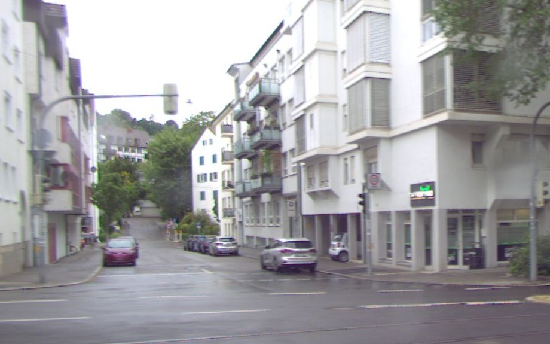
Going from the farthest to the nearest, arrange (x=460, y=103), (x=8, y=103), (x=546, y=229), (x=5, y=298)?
(x=8, y=103) → (x=546, y=229) → (x=460, y=103) → (x=5, y=298)

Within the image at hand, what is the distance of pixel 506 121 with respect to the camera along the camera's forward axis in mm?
21808

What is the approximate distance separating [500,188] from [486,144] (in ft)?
5.71

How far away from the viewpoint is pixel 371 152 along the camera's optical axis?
73.3ft

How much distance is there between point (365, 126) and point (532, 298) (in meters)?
14.5

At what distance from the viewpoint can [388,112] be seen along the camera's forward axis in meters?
25.6

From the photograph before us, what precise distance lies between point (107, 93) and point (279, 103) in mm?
24816

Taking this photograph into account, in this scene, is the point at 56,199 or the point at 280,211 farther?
the point at 280,211

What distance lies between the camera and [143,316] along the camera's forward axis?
9927 mm

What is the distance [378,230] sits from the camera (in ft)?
88.9

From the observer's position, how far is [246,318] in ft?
30.5

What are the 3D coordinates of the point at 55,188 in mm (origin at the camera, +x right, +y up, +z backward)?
(-12725, -1108, -38695)

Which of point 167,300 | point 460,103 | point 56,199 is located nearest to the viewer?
point 167,300

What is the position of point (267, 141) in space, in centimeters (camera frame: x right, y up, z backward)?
(-41, 220, -4652)

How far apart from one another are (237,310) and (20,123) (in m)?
25.0

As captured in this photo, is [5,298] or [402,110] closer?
[5,298]

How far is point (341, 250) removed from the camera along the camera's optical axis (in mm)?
31416

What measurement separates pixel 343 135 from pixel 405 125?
14.4ft

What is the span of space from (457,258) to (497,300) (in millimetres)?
11962

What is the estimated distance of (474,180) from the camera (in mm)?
21873

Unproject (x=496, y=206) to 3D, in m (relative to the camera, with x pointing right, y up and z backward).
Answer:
(8.75, -1.24, -22.25)

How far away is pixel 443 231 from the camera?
70.4 ft
